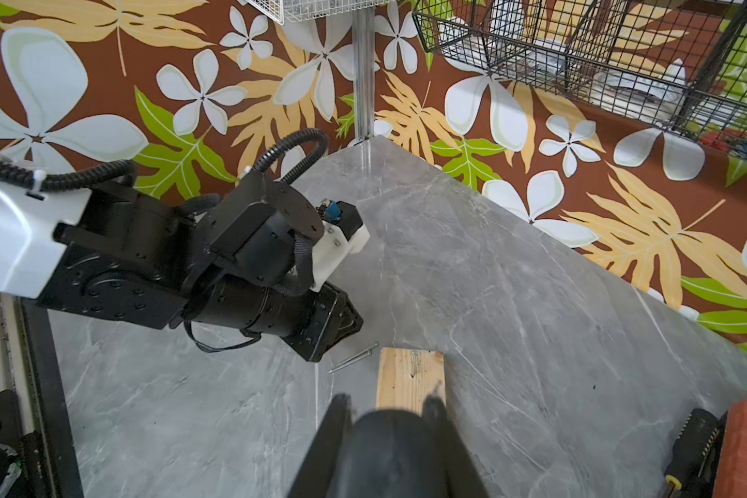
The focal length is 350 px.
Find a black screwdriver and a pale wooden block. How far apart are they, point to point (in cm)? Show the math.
Black screwdriver: pixel (700, 431), depth ≈ 38.3 cm
Pale wooden block: pixel (410, 368), depth ≈ 41.5 cm
Difference across the image ≈ 32.2 cm
Depth difference = 41.5 − 38.3 = 3.2 cm
Straight-line distance = √(difference across the image² + depth difference²) = √(32.2² + 3.2²) = 32.4 cm
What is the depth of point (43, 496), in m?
0.353
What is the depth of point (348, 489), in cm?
6.5
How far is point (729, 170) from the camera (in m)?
0.439
